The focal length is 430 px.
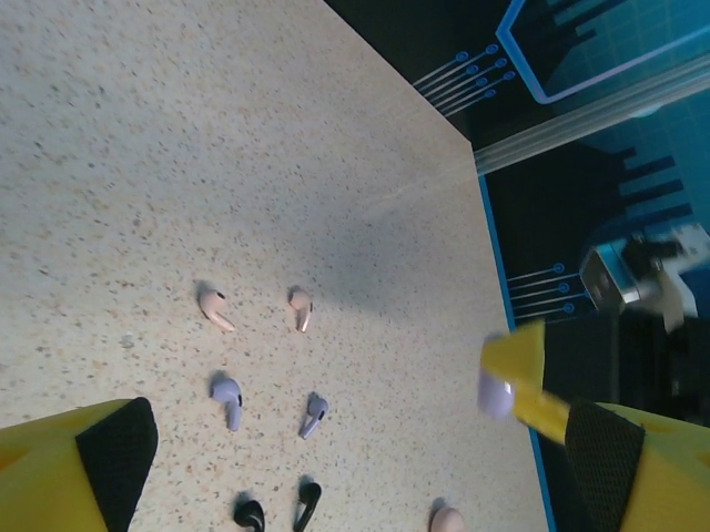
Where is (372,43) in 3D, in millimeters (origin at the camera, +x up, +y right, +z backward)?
(307, 24, -594)

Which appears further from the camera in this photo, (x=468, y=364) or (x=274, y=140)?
(x=468, y=364)

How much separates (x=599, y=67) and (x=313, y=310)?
0.638 metres

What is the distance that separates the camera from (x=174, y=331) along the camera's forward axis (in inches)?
10.10

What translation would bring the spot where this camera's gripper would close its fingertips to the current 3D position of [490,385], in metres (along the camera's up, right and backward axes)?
(-0.032, 0.074, -0.145)

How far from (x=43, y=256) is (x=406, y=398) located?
33.4cm

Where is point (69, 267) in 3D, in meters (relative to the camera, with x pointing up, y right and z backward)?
(-0.001, -0.147, -0.220)

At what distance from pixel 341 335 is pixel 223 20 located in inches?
11.35

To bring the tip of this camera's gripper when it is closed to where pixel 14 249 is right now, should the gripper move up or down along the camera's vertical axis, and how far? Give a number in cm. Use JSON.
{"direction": "up", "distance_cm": 4.2}

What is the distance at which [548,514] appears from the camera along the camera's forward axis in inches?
27.05

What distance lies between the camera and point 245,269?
313 millimetres

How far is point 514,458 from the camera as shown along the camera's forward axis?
616 mm

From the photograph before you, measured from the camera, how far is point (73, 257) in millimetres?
223

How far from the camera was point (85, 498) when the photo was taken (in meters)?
0.073

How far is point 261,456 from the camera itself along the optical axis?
281 mm

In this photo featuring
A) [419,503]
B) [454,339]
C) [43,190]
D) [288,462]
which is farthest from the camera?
[454,339]

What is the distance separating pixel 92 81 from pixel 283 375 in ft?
0.740

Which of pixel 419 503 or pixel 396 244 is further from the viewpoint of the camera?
pixel 396 244

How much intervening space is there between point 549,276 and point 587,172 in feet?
0.658

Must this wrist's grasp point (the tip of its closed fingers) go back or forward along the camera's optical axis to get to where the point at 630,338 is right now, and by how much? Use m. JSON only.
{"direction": "forward", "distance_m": 0.119}

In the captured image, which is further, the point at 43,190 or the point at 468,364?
the point at 468,364

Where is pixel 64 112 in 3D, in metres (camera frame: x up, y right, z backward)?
(0.086, -0.162, -0.239)

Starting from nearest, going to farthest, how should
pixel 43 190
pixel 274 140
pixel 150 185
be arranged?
pixel 43 190 < pixel 150 185 < pixel 274 140

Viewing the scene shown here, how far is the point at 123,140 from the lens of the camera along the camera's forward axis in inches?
10.33

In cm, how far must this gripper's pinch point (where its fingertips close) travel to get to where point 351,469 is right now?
28.3

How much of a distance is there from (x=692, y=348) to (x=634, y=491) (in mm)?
164

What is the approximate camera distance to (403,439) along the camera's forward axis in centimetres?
41.1
